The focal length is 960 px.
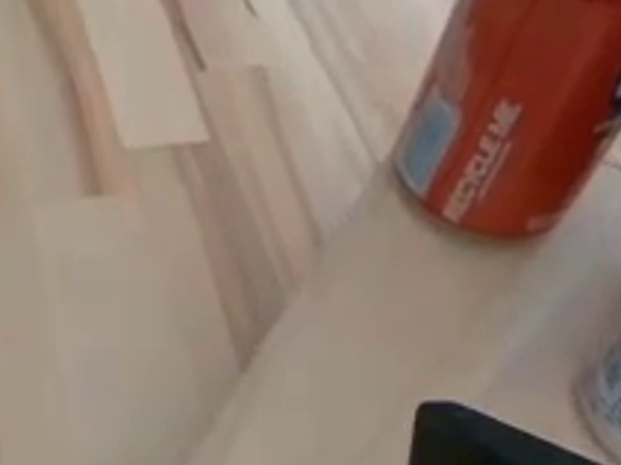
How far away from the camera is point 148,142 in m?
0.439

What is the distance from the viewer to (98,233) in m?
0.394

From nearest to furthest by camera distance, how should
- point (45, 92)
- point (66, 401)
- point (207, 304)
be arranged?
1. point (66, 401)
2. point (207, 304)
3. point (45, 92)

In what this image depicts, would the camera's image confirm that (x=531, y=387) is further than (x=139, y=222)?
No

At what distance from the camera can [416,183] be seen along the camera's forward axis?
365 mm

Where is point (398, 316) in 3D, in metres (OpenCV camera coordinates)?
(0.028, 0.029, 0.344)

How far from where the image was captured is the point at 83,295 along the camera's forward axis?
14.56 inches

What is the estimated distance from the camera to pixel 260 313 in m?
0.385

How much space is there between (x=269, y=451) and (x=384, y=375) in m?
0.051

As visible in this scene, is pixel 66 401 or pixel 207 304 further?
pixel 207 304

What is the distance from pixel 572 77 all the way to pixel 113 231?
182 millimetres

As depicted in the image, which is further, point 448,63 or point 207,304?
point 207,304

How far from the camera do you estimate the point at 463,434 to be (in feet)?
0.333

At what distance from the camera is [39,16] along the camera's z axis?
0.485 metres

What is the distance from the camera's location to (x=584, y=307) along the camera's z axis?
1.206ft

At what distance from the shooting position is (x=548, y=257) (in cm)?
38.1

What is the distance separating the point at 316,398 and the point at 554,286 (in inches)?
4.22

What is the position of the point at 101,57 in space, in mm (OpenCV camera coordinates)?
(-104, -88, 473)

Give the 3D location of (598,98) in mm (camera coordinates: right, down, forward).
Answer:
(85, -40, 325)

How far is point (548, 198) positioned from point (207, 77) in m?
0.188

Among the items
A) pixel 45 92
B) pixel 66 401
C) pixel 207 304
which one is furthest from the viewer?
pixel 45 92

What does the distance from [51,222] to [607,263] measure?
0.213m

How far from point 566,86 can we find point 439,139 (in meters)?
0.046
